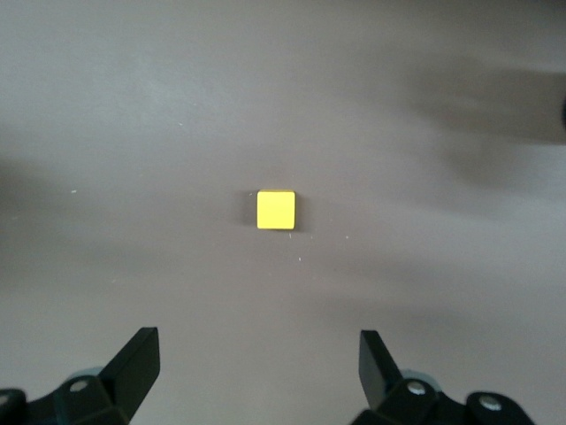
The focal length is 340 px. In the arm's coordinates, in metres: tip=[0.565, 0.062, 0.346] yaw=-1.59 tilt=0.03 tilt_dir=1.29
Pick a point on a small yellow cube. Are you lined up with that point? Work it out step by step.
Small yellow cube: at (276, 204)
Where the gripper would land: (282, 228)
Gap right in the picture: about -0.007 m
Gap up in the picture: about 0.040 m
Picture right, in the arm's axes = (cos(yaw), sin(yaw)) = (cos(-1.59), sin(-1.59)) = (-0.019, -1.000)
Picture up, in the arm's axes = (-sin(yaw), cos(yaw)) = (1.000, -0.019)
Move = gap right * picture right + gap up * picture up = -0.007 * (-0.019, -1.000) + 0.040 * (1.000, -0.019) = (0.040, 0.006) m
Target = tip + move = (0.565, 0.062) + (0.040, 0.006) = (0.605, 0.068) m
Distance to move = sqrt(0.040^2 + 0.006^2) = 0.040 m
Lined up (within 0.02 m)? 0.040 >= 0.02, so no
